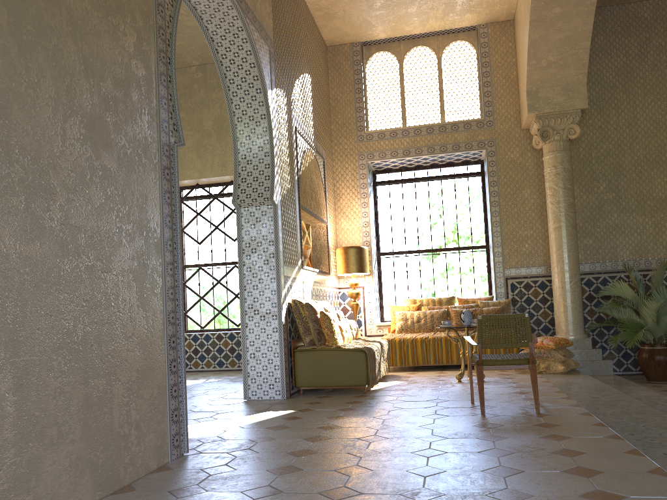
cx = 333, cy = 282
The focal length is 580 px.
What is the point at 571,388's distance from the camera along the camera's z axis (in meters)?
8.79

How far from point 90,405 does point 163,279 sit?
1.54 metres

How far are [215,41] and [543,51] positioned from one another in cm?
692

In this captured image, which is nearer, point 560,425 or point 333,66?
point 560,425

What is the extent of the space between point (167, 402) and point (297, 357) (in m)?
4.13

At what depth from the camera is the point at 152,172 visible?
17.8ft

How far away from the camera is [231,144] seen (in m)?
14.8

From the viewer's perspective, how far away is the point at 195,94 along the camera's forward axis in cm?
1508

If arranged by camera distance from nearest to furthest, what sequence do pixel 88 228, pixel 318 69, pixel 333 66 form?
1. pixel 88 228
2. pixel 318 69
3. pixel 333 66

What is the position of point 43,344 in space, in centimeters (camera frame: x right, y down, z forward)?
(-193, 42, 385)

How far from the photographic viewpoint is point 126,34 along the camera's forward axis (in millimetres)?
5117

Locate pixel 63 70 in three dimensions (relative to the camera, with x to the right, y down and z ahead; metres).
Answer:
(-1.98, -1.55, 4.22)

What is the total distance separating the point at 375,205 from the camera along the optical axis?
1495 centimetres

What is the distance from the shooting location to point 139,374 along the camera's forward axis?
4.98 m

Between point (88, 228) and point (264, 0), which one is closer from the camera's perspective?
point (88, 228)

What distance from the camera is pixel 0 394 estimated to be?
3.46 m

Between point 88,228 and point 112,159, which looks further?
point 112,159

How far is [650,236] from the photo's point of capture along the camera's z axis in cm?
1272

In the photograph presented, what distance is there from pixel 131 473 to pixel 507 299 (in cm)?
1027

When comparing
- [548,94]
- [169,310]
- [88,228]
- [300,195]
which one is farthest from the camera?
[548,94]

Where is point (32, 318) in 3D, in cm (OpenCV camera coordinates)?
(-196, 24, 376)

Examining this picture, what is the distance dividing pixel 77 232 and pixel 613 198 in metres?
12.0

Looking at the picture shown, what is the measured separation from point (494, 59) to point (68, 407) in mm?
12637
